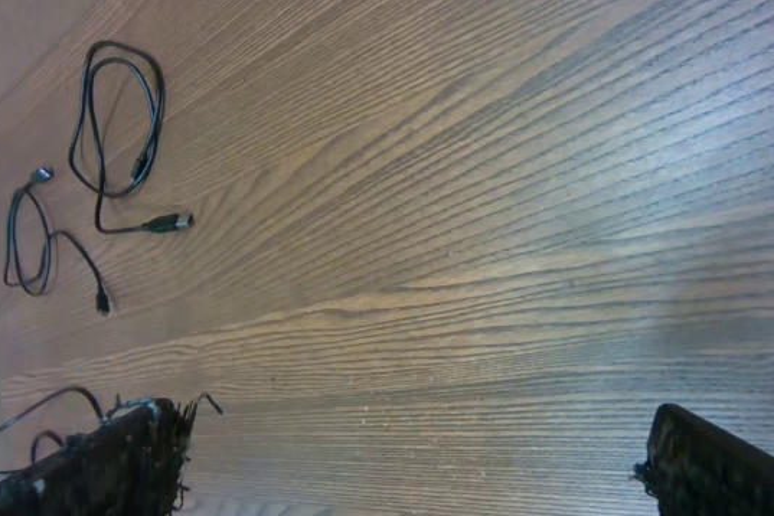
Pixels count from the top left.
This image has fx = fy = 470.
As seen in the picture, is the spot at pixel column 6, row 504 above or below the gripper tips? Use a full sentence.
In the picture, the spot at pixel column 6, row 504 is below the gripper tips.

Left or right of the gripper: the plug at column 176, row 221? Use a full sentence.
To reach the plug at column 176, row 221, the hand has to go left.

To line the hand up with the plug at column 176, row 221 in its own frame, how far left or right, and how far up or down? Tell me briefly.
Move 23.8 centimetres to the left and 8.4 centimetres down.

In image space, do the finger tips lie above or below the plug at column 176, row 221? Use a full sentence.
In the picture, the finger tips are below the plug at column 176, row 221.

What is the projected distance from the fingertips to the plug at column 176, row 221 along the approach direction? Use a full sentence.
The approach-axis offset between the TCP and the plug at column 176, row 221 is 34.3 centimetres.

